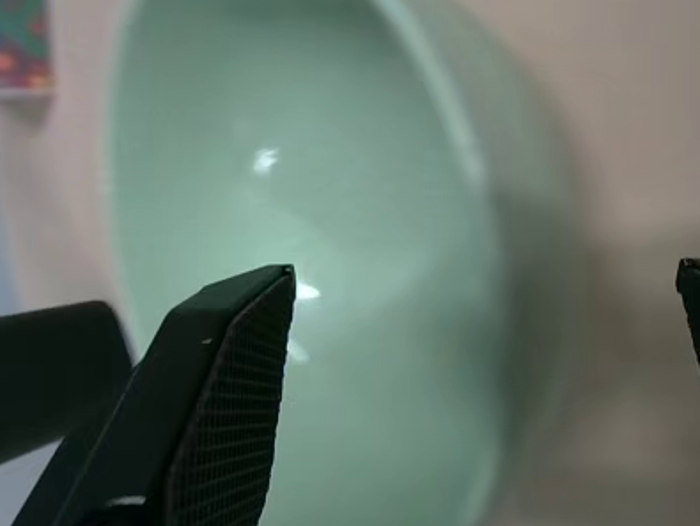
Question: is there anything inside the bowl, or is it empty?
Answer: looks empty

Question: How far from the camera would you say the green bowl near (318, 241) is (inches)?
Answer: Approximately 7.8 inches.

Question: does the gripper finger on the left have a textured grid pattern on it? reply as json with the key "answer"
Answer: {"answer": "yes"}

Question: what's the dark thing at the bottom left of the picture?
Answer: a black gripper finger

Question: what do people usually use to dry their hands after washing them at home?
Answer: a towel

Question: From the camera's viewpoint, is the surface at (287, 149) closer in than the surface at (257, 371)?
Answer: No

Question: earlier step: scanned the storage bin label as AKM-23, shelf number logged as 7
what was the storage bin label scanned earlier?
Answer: the storage bin label was AKM-23.

